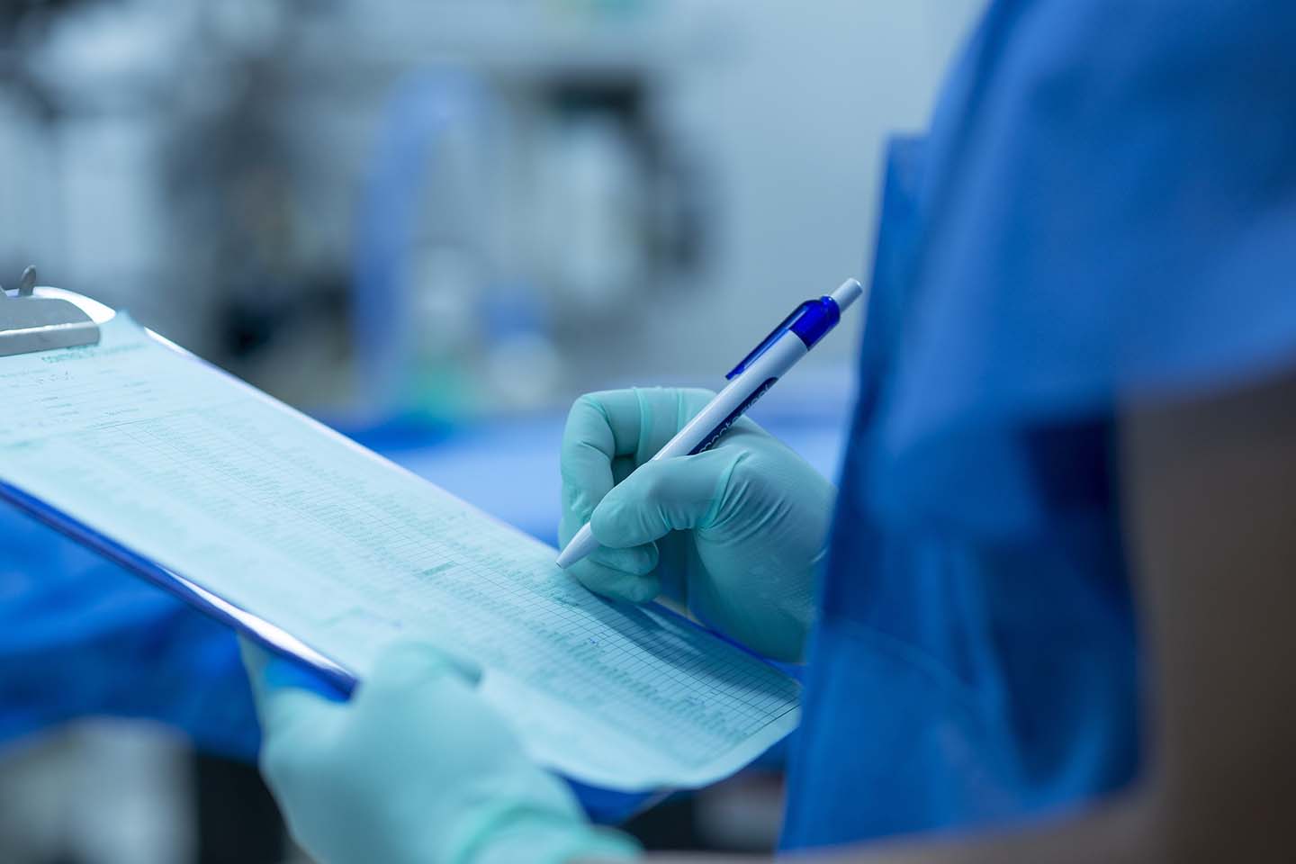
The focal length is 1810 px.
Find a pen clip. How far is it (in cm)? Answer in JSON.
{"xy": [770, 339], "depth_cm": 59.6}
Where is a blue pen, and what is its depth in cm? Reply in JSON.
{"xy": [744, 388], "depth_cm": 59.7}
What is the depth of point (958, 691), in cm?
47.5
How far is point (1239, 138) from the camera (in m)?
0.409
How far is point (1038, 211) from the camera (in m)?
0.421
